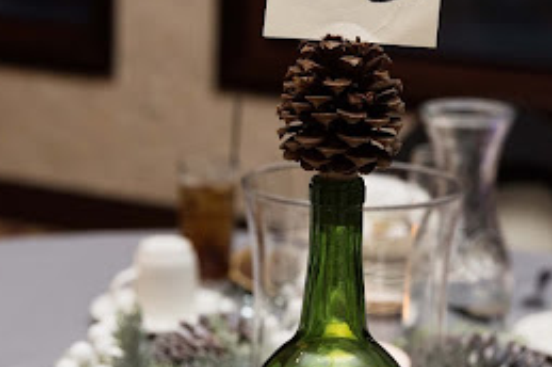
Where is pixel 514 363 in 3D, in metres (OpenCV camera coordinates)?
(0.19, 0.14, 1.24)

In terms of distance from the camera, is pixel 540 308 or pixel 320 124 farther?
pixel 540 308

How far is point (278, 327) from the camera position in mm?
1148

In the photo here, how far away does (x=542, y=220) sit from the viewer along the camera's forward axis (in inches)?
96.6

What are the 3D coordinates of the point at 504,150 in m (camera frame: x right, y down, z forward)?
(0.35, -0.05, 2.44)

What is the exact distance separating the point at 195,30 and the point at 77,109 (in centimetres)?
50

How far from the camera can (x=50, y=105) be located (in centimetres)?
481

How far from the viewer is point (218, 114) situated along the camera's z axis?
447 centimetres

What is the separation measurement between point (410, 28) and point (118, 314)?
0.56 meters

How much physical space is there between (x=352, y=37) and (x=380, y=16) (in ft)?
0.07

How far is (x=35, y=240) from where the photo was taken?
2.06m

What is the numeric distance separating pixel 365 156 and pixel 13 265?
44.2 inches

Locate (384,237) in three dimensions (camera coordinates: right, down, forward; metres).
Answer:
(0.08, 0.04, 1.14)

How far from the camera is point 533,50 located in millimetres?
4261

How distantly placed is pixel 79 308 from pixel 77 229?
3136mm

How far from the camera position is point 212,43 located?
4.45 meters

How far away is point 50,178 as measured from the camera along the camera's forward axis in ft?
16.0

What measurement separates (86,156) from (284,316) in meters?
3.66

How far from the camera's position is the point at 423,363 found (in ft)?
3.88
